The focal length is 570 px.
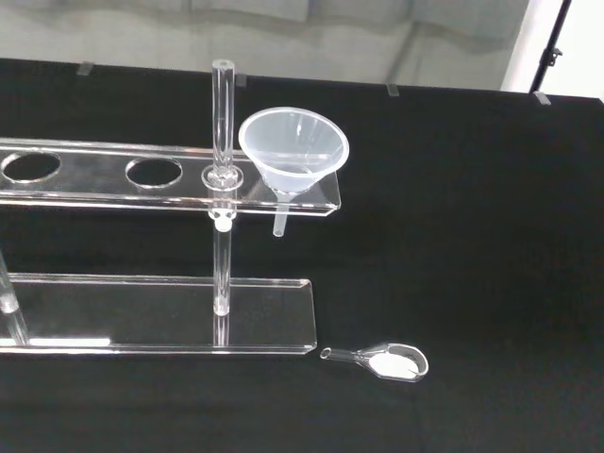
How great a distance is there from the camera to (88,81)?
945 mm

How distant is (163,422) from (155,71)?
0.664m

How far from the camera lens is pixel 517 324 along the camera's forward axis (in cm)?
65.0

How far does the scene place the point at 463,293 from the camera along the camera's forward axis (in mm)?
678

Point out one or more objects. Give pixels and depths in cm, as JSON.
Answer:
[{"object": "funnel", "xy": [293, 152], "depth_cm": 50.1}, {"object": "scoop", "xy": [382, 359], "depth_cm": 58.7}]

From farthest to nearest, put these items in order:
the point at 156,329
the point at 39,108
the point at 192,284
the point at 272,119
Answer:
the point at 39,108 > the point at 192,284 > the point at 156,329 > the point at 272,119

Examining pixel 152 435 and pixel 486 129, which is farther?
pixel 486 129

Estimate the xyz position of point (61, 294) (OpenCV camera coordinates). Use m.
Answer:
(-0.256, 0.071, 0.612)

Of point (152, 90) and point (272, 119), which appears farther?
point (152, 90)

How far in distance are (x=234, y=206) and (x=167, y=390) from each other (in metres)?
0.197

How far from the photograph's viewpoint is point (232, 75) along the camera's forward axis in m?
0.430

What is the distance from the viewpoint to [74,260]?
65.1 cm

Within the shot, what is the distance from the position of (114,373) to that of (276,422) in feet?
0.525

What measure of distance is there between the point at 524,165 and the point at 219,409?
61.4 centimetres

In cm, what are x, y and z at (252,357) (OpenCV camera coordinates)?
(-5.2, 13.0, 57.9)

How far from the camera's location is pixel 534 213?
808 millimetres

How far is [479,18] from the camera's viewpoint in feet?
4.833

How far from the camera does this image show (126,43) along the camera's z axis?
4.708ft
